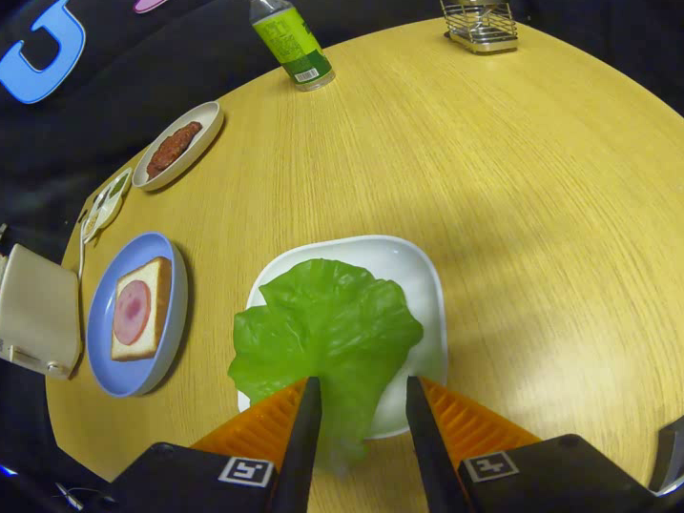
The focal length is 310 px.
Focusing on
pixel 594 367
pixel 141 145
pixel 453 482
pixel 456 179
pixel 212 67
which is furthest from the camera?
pixel 141 145

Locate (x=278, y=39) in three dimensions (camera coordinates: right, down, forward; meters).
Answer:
(-0.090, -0.323, 0.306)

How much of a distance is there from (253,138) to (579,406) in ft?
1.533

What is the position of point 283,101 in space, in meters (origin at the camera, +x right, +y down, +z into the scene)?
(-0.092, -0.270, 0.418)

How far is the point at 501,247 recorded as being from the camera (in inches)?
7.46

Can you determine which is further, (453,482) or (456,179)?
(456,179)

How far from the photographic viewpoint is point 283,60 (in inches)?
13.56

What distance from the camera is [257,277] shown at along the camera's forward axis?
26.0 cm

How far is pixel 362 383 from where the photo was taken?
0.537 ft

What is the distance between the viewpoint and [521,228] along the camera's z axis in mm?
190

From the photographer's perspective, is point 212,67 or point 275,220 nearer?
point 275,220

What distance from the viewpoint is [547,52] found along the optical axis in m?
0.269

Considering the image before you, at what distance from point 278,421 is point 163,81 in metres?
0.767

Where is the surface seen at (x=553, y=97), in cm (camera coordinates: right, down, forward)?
(21.8, -19.4, 23.1)

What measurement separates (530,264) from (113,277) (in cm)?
45.6

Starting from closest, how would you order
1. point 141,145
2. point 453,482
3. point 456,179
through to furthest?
1. point 453,482
2. point 456,179
3. point 141,145

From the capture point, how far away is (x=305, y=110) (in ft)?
1.224

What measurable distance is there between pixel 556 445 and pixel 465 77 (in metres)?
0.397

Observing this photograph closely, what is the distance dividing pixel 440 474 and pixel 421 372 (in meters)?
0.104

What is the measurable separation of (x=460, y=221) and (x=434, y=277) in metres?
0.054

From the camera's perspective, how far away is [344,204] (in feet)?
0.855

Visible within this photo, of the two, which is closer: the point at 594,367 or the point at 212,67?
the point at 594,367

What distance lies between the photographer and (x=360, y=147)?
29.1 centimetres
